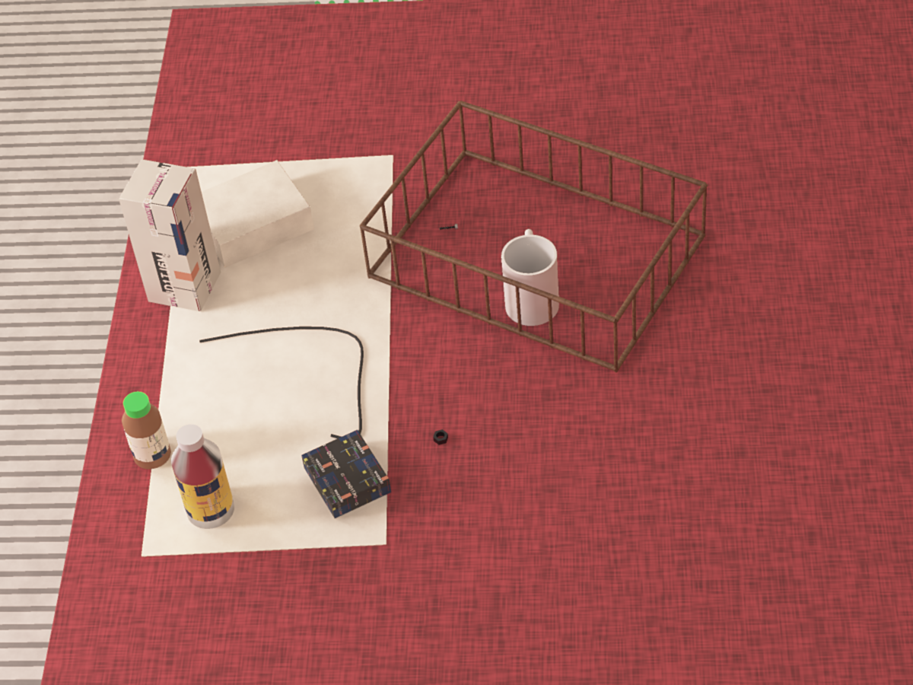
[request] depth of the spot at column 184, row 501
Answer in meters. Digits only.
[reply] 2.26
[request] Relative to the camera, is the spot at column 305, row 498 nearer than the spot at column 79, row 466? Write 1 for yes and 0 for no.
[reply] 1
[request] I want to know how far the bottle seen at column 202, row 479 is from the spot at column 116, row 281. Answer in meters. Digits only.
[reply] 1.60
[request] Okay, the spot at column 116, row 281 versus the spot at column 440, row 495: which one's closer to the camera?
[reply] spot at column 440, row 495
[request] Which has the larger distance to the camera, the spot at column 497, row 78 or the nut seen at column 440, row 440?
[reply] spot at column 497, row 78
